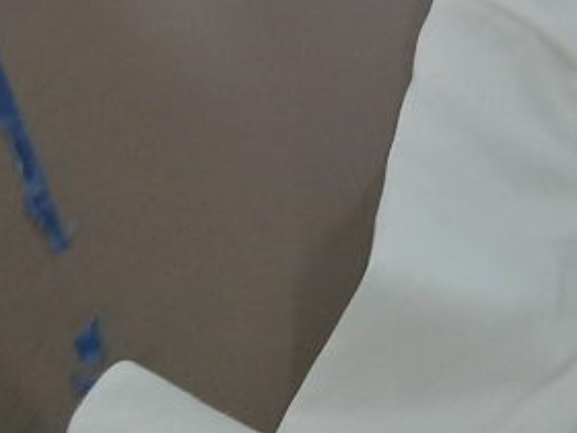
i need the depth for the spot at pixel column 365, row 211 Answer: Roughly 33.0 centimeters.
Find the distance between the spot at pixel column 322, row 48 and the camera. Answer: Roughly 35.6 centimeters.
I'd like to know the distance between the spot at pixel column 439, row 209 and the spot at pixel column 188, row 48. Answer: Roughly 11.4 centimeters.
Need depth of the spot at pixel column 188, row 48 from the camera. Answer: Roughly 36.1 centimeters.
